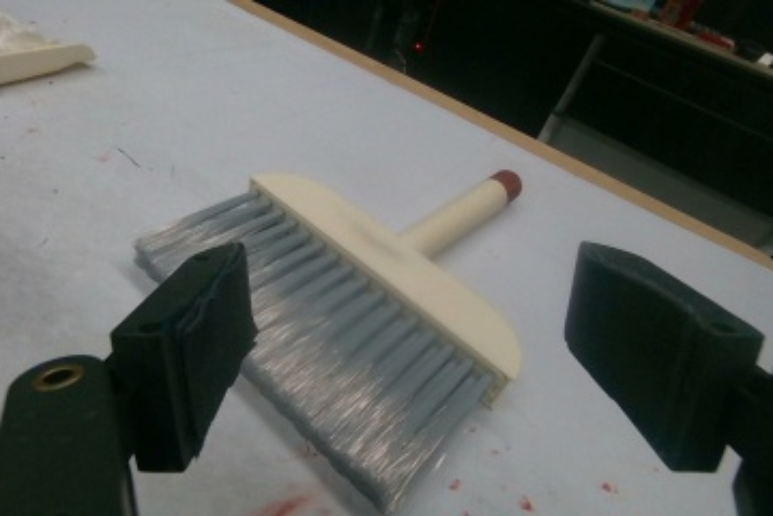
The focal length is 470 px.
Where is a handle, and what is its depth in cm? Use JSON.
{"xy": [467, 211], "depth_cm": 28.0}
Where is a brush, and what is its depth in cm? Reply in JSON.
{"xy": [385, 351], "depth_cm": 18.4}
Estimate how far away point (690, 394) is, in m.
0.071
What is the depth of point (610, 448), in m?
0.202
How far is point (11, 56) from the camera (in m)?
0.274
